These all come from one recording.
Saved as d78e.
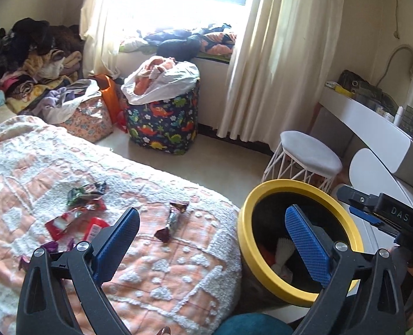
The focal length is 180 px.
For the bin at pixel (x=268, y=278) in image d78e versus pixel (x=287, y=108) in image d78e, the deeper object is pixel (x=287, y=108) in image d78e.
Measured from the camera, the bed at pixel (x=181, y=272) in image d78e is 20 cm away.
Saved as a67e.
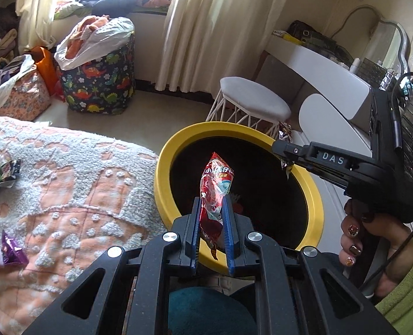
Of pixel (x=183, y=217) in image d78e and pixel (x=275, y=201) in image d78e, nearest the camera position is pixel (x=183, y=217) in image d78e.
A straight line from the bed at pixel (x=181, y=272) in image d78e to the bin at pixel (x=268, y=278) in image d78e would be 11 cm long.
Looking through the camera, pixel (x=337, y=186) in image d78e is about 69 cm away.
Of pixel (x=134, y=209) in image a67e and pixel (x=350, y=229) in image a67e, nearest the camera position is pixel (x=350, y=229) in image a67e.
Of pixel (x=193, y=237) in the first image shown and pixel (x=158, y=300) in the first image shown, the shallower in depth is pixel (x=158, y=300) in the first image shown.
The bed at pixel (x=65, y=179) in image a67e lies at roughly 19 cm from the camera.
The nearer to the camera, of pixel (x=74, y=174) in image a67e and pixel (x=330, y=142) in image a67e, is pixel (x=74, y=174) in image a67e.
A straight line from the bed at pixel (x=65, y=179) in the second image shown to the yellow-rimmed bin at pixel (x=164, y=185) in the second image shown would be 14 cm long.
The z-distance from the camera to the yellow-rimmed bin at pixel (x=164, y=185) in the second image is 20 cm.
